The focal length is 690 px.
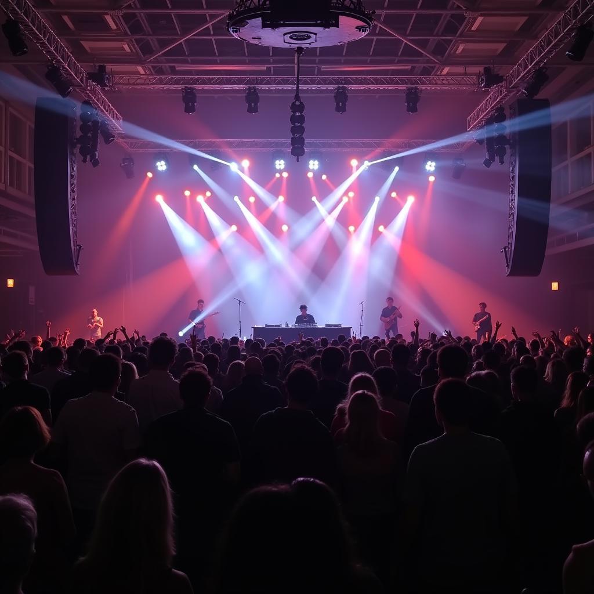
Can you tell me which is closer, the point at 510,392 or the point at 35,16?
the point at 510,392

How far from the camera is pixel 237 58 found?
16.8 meters

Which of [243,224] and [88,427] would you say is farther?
[243,224]

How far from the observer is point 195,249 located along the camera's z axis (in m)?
23.9

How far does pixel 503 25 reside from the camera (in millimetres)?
14938

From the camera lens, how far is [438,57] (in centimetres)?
1675

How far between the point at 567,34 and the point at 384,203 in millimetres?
11422

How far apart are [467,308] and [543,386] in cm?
1756

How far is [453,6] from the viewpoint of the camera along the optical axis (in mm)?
14242

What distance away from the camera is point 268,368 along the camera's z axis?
6430mm

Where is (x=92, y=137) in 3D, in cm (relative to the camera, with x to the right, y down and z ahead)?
(-461, -360, 1560)

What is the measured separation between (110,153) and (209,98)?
396 centimetres

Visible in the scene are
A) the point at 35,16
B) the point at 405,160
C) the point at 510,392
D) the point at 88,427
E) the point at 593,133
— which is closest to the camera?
the point at 88,427

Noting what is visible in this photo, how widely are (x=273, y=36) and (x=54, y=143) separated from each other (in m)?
4.88

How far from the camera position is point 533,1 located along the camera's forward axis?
13477 millimetres

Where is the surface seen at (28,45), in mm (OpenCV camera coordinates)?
(-6137, -5740, 15797)

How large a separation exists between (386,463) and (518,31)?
14101 millimetres

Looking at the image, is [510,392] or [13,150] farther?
[13,150]

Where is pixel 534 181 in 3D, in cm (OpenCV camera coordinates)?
(446, -216, 1299)

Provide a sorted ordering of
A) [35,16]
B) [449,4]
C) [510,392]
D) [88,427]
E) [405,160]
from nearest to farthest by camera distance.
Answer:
[88,427] < [510,392] < [35,16] < [449,4] < [405,160]

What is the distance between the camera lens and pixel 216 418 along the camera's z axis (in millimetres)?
3783

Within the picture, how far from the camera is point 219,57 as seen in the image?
1658 centimetres

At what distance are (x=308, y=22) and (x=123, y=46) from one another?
859 centimetres
